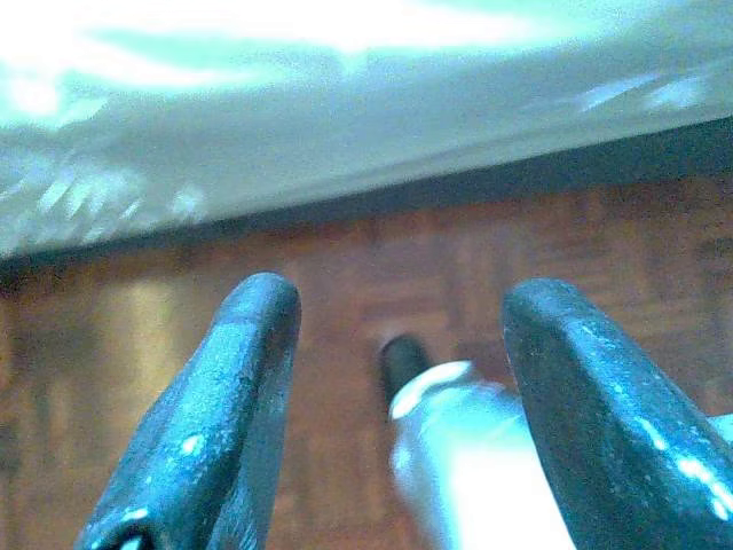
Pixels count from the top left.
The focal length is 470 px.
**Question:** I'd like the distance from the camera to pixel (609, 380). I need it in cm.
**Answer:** 6.3

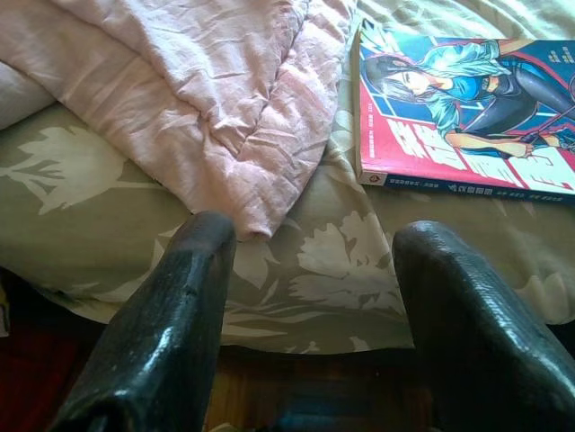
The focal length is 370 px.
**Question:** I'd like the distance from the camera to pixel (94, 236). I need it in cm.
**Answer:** 23.4

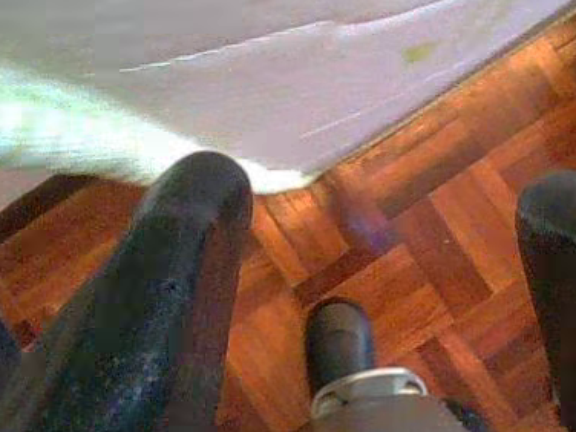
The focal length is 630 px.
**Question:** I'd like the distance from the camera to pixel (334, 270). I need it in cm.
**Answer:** 74.0

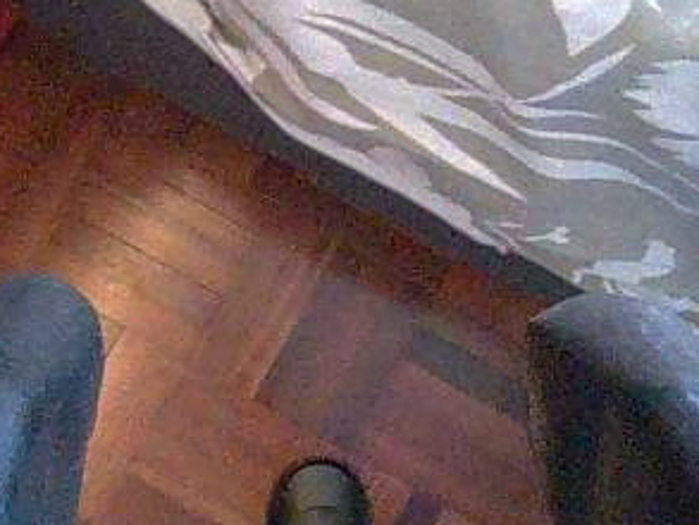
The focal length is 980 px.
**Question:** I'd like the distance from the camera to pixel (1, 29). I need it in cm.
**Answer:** 60.6

